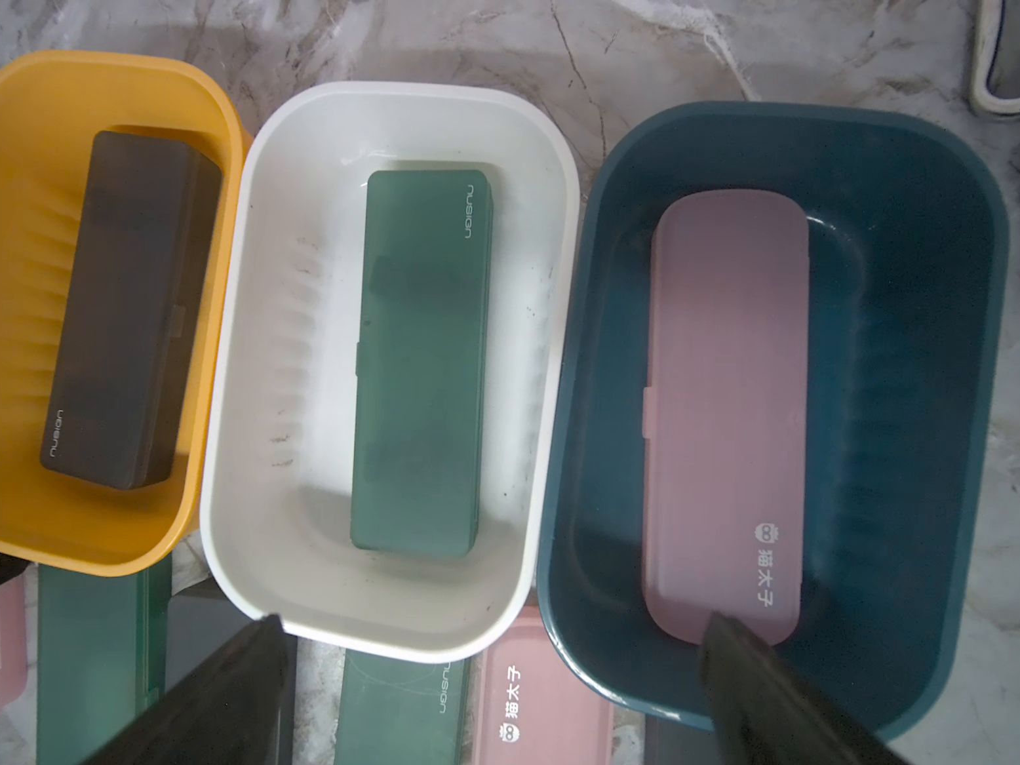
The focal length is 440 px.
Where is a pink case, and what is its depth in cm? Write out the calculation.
Pixel: (725, 394)
Edge pixels: (642, 414), (804, 419)
Apparent size = √((804 − 642)² + (419 − 414)²) = 162 px
Real size ≈ 7.7 cm
Depth = focal length × real size / apparent size = 440 × 7.7 / 162 = 20.9 cm
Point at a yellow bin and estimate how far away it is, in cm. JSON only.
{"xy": [66, 522], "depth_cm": 24.4}
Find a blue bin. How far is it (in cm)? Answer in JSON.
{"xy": [896, 192], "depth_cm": 20.0}
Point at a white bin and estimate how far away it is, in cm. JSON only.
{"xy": [389, 604], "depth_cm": 22.4}
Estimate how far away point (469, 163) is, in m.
0.246
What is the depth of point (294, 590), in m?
0.221
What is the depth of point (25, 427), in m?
0.264
